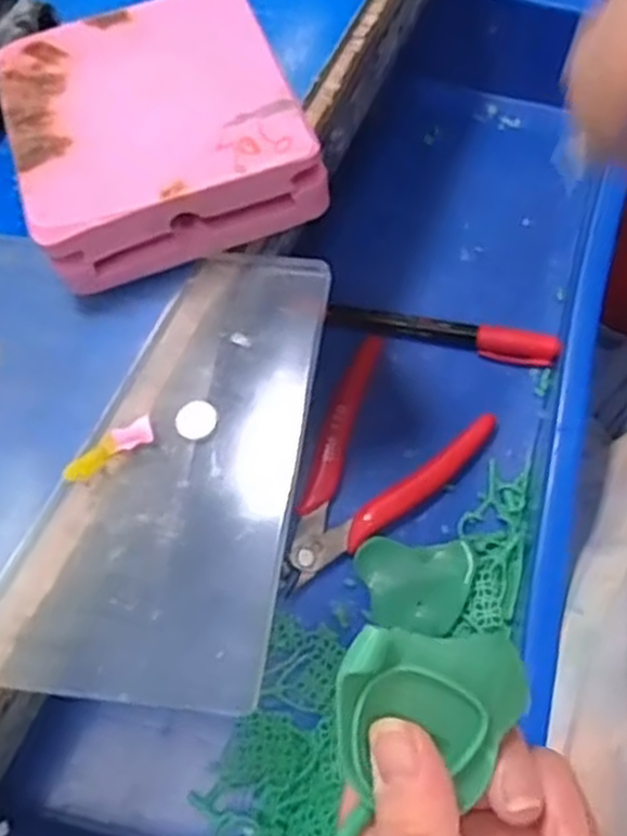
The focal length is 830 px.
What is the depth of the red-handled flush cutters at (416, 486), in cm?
38.9
